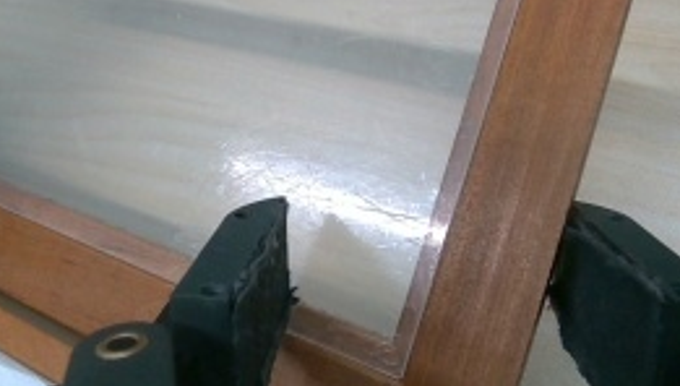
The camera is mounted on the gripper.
Looking at this photo, would you say point (678, 97) is nearer to the camera than point (485, 147)? Return a boolean. false
Point (397, 369) from point (69, 335), distance? [m] Roughly is fine. Number only. 0.06
Would you say point (634, 186) lies more than 0.089 meters from where the camera is? Return a boolean. true
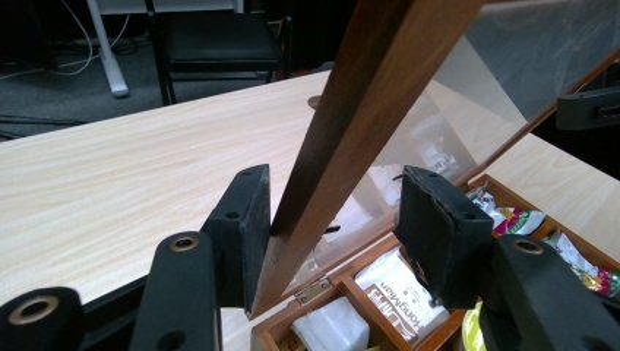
Looking at this photo, would you say point (21, 25) is nearer to the camera than point (110, 31)? Return a boolean. true
Point (366, 322) from point (110, 31), distance? [m] Roughly is fine. Number only. 2.14
Would you say point (218, 129) lies more than 0.9 meters from where the camera is? Return a boolean. false
